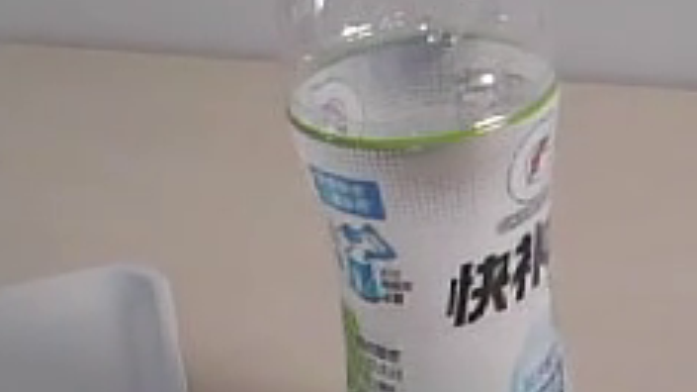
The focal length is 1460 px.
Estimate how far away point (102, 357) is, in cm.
54.9
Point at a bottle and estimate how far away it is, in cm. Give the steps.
Pixel: (425, 99)
Edges: (304, 154), (552, 136)
Apparent size = sqrt((552 - 304)^2 + (154 - 136)^2) = 249 px
Physical size ≈ 6.3 cm
Depth = focal length * physical size / apparent size = 1460 * 6.3 / 249 = 36.9 cm
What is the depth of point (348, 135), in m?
0.358
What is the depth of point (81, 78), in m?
0.814
